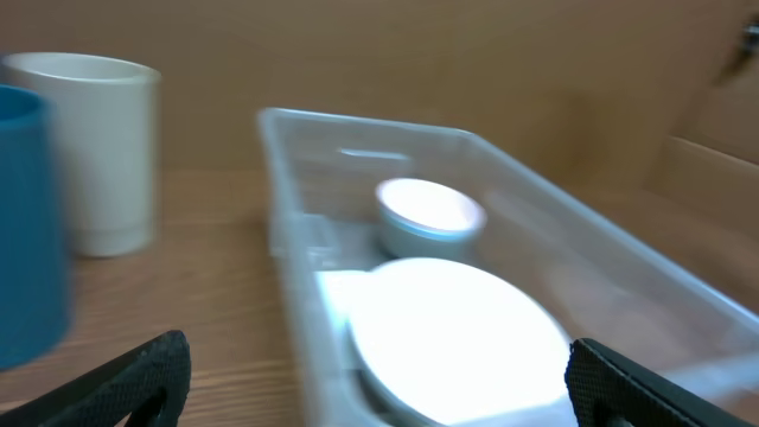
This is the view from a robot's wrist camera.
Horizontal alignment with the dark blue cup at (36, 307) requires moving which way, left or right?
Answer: Left
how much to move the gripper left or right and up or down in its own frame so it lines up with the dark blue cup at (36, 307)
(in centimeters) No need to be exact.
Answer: Left 22 centimeters, then down 9 centimeters
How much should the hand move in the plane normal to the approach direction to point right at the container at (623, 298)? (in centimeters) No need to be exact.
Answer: Right 20 centimeters, then down 13 centimeters
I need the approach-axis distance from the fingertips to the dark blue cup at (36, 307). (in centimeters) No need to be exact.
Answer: 12 centimeters
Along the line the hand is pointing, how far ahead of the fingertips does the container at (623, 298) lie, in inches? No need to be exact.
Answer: 7 inches
